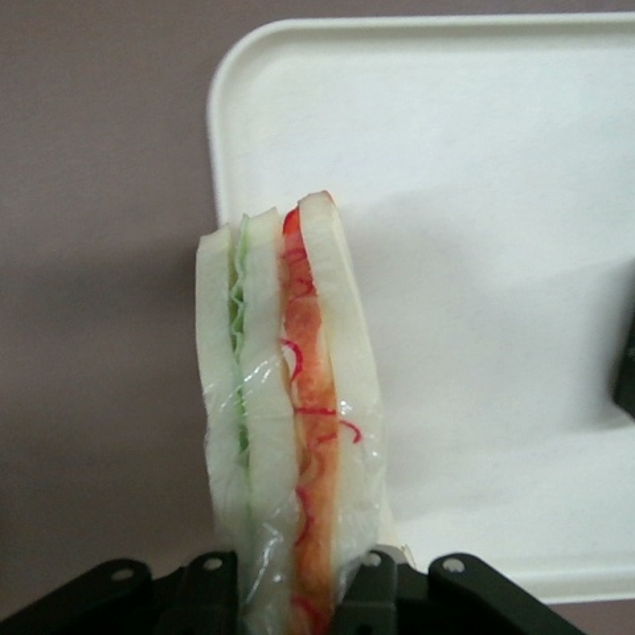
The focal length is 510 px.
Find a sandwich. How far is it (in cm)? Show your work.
Position in the image: (287, 409)
Endpoints: (206, 423), (382, 408)
Span in the image = sqrt((382 - 206)^2 + (423 - 408)^2) = 177 px
Physical span ≈ 4.7 cm
Distance from the camera = focal length * physical span / span in the image = 510 * 4.7 / 177 = 13.5 cm
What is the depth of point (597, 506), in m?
0.26
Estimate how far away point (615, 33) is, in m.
0.20
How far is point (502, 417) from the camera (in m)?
0.24
